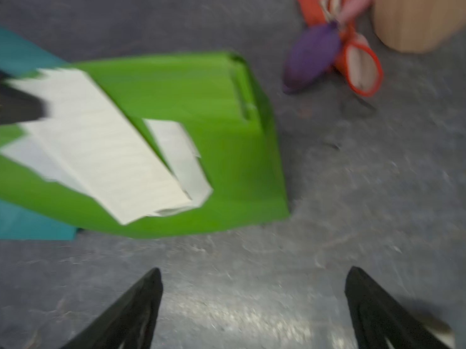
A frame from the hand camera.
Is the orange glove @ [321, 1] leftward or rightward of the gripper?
Right.
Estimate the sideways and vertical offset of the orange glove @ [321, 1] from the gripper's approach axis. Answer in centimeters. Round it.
Right by 10 cm / up by 15 cm.
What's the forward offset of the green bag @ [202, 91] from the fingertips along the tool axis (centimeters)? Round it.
5 cm.
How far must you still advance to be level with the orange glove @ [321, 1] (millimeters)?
330 mm.
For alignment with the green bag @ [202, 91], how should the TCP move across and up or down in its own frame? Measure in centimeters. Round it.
Left by 3 cm / up by 7 cm.
